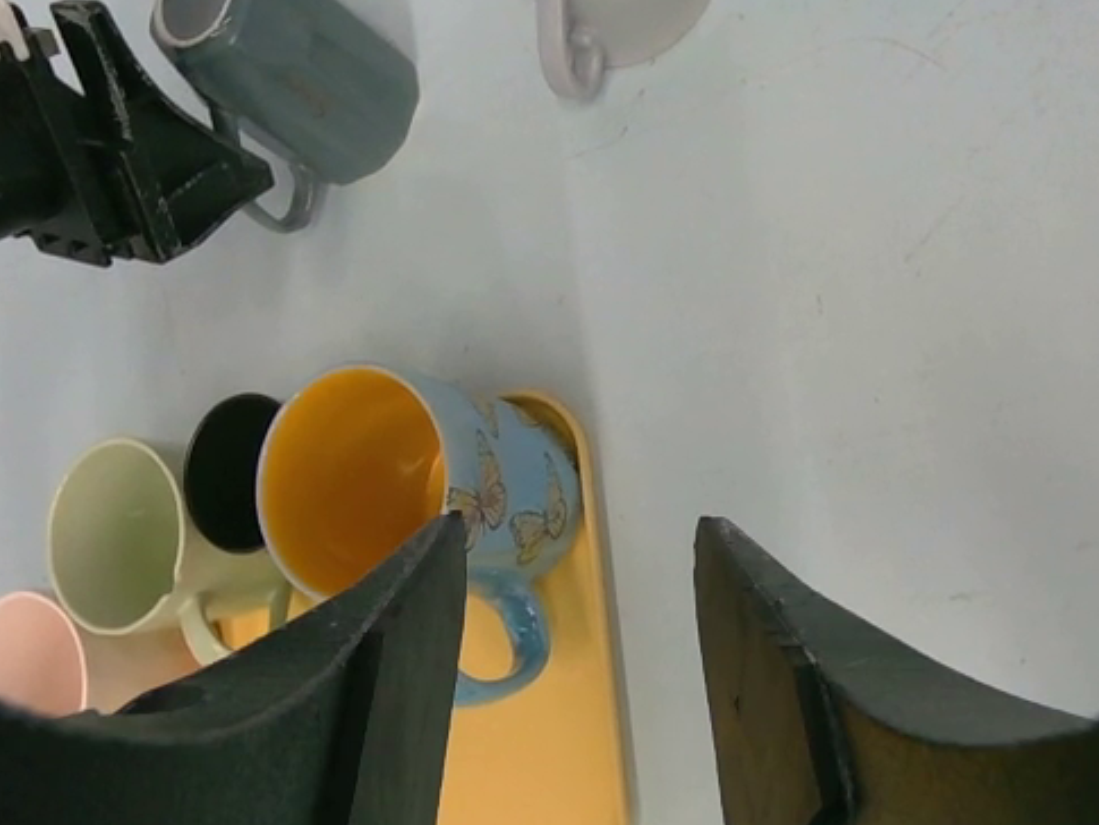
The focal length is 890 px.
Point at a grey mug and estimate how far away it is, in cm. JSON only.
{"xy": [286, 66], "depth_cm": 39.4}
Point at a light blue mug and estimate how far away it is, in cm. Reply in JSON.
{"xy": [377, 449], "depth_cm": 36.9}
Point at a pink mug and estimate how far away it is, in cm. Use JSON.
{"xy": [23, 656], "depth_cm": 43.3}
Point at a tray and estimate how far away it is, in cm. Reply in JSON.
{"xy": [533, 801], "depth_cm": 38.9}
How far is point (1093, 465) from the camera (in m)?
0.321
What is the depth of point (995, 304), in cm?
34.0
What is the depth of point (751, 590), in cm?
10.7
